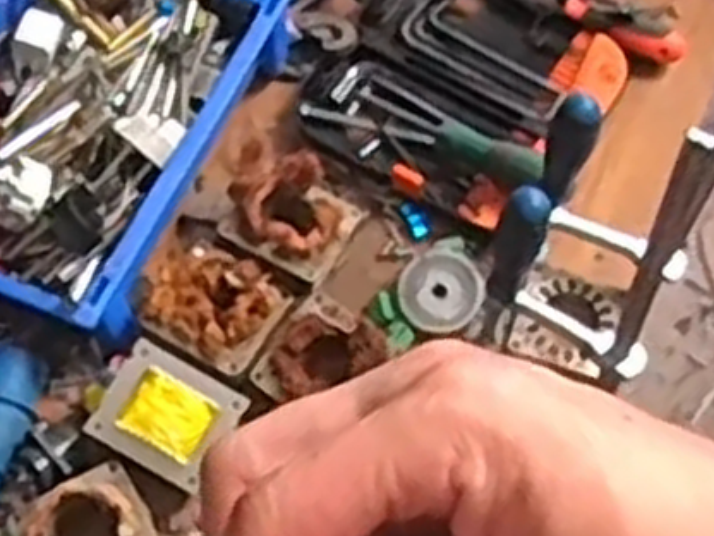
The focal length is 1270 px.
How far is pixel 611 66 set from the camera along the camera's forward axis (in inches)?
40.00

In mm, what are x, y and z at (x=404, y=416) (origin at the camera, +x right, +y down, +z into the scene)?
(9, 27, 234)

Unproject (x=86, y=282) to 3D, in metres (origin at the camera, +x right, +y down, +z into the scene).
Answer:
(-0.183, 0.010, 0.863)

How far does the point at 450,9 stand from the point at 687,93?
0.679 feet

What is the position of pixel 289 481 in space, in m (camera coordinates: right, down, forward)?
(-0.013, 0.039, 0.234)

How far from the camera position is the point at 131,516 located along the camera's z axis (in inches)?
32.31

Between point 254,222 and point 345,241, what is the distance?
2.77 inches

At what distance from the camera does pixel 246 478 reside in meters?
0.258

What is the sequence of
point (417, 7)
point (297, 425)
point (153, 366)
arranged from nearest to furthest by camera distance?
point (297, 425) → point (153, 366) → point (417, 7)

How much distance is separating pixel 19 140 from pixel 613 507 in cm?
75.7

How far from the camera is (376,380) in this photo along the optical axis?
0.852ft

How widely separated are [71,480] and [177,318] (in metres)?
0.134

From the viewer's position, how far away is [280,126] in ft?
3.337

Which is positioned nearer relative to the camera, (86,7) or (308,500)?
(308,500)

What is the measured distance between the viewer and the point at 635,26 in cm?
103.0

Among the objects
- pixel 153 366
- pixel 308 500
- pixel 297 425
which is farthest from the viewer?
pixel 153 366

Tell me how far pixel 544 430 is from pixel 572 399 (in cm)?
1.1

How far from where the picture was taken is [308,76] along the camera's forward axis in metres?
1.025

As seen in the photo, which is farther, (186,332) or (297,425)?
(186,332)

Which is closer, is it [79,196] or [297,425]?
[297,425]

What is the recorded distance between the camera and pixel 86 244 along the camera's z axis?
33.36 inches

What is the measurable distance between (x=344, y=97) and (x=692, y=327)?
88.2cm

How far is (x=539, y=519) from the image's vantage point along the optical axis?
0.757 feet
